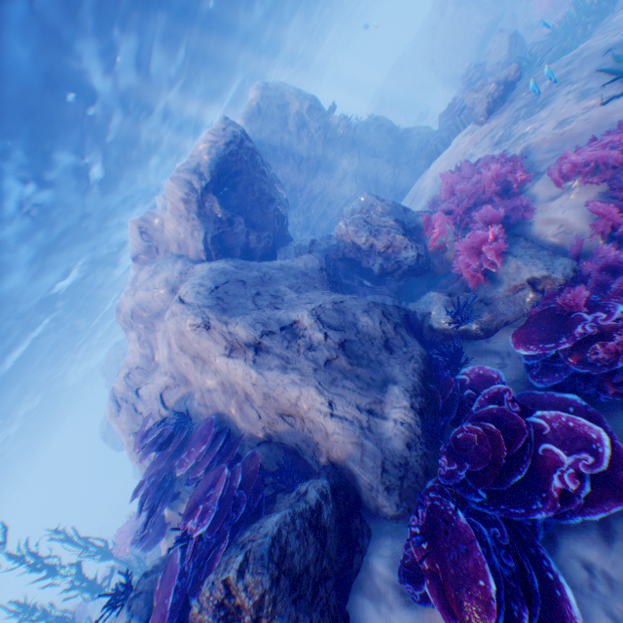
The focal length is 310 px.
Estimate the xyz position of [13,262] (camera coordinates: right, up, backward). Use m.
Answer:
(-11.79, 1.94, -12.30)

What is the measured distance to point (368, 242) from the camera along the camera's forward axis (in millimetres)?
7773

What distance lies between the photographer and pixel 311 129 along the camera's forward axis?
14.5 m

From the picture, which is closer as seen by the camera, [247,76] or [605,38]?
[605,38]

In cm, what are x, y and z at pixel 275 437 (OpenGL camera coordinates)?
(-59, -210, -519)

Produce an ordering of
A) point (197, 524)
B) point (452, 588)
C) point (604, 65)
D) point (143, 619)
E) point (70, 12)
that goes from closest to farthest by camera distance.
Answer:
point (452, 588) → point (197, 524) → point (143, 619) → point (604, 65) → point (70, 12)

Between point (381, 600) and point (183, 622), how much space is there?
2.38 meters

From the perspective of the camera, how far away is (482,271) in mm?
5918

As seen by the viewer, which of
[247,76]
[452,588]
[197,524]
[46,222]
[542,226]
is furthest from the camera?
[247,76]

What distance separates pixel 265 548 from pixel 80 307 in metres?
24.3

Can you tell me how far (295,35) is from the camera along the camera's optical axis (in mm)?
23859

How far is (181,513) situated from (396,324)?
5.22 metres

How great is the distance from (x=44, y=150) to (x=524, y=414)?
46.7 ft

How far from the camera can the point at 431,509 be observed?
116 inches

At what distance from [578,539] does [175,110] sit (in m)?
19.9

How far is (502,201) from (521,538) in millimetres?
5915

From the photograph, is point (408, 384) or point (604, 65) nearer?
point (408, 384)

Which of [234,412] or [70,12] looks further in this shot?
[70,12]

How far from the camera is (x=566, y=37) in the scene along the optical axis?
12.7m

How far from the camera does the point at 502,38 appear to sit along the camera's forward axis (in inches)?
544

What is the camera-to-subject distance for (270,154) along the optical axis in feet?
44.4

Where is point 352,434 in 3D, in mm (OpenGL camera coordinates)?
(573, -1706, -4316)

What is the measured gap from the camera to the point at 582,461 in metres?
2.69
